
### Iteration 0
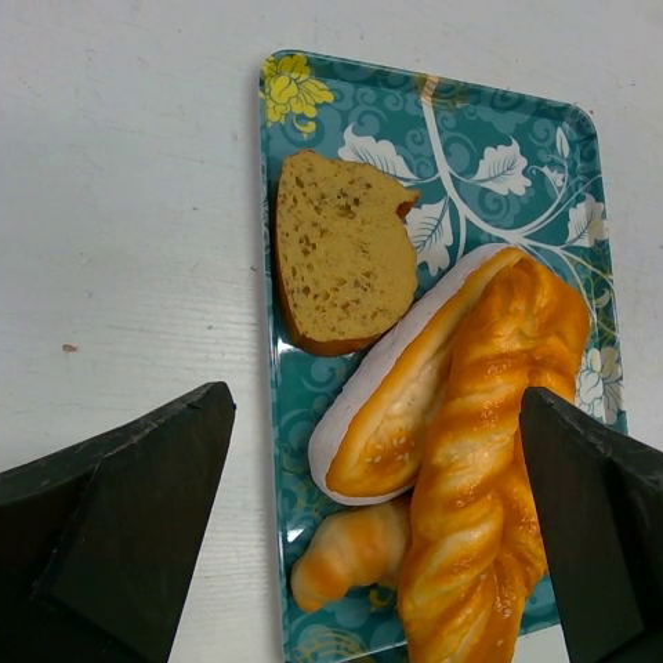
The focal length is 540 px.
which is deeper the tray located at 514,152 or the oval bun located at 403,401 The more distant is the tray.

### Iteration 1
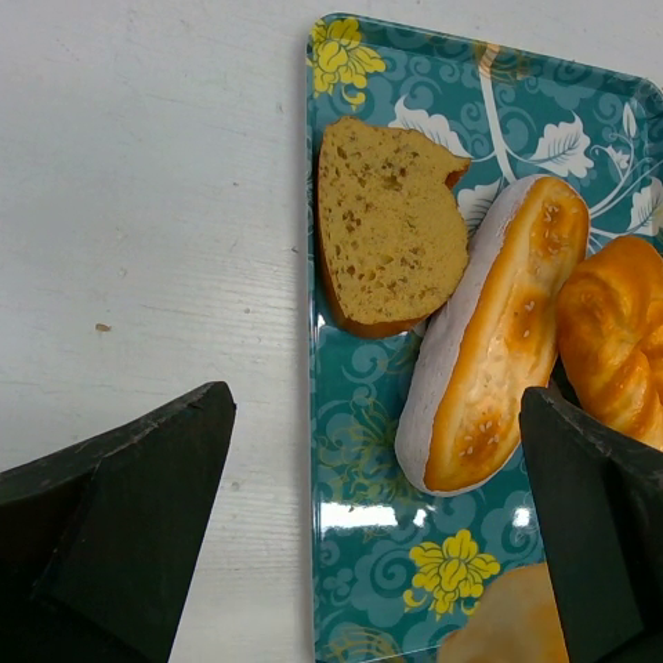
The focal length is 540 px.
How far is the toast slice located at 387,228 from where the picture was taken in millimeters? Its depth is about 295 mm.

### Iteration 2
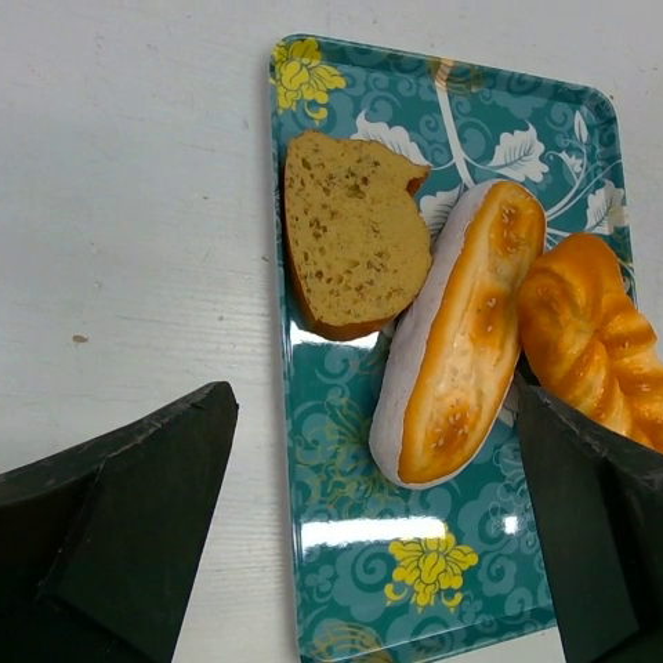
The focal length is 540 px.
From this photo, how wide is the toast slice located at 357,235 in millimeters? roughly 85 mm
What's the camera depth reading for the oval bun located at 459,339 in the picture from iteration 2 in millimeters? Approximately 306 mm.
